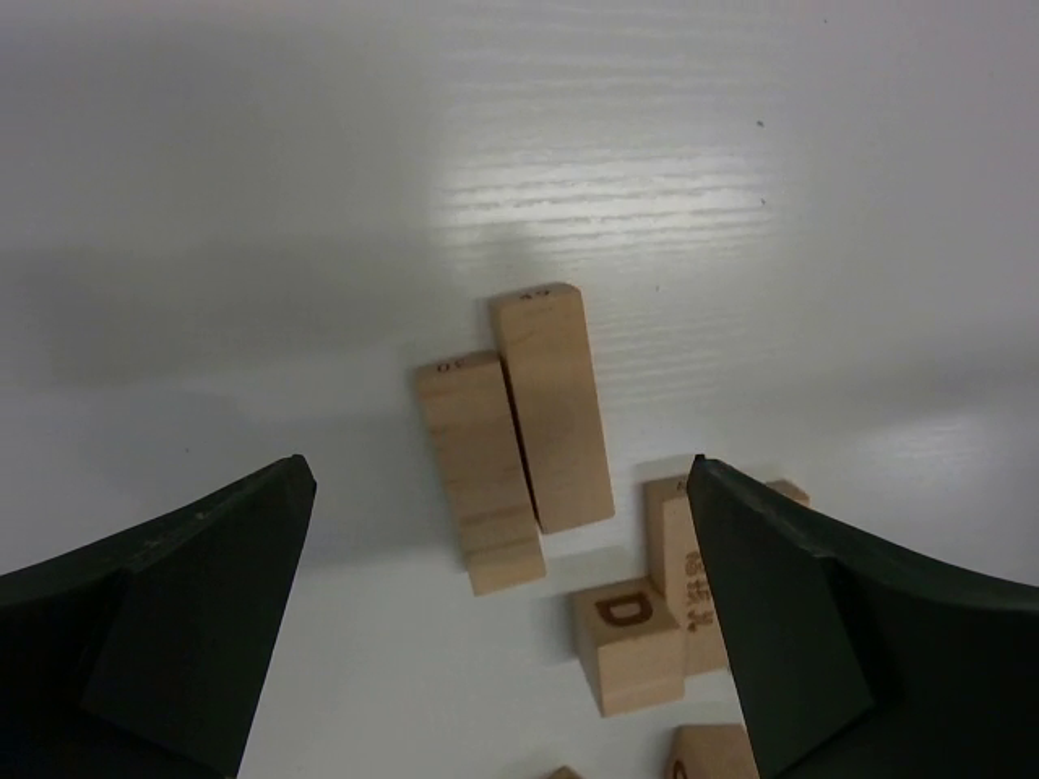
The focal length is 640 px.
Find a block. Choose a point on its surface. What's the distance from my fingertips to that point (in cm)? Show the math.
Where the fingertips would meet: pixel (496, 469), depth ≈ 14.9 cm
Block: pixel (539, 323), depth ≈ 18.0 cm
Ahead = object depth - fingertip depth = 18.0 - 14.9 = 3.1 cm
Right of the fingertips ≈ 1.1 cm
Down from the fingertips ≈ -3.7 cm
Straight-line distance = sqrt(ahead^2 + right^2 + down^2) = sqrt(3.1^2 + 1.1^2 + (-3.7)^2) = 5.0 cm
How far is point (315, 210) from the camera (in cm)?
17.2
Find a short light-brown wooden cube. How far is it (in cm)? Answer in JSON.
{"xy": [629, 636], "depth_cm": 20.2}
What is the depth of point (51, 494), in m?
0.18
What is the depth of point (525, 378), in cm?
18.4
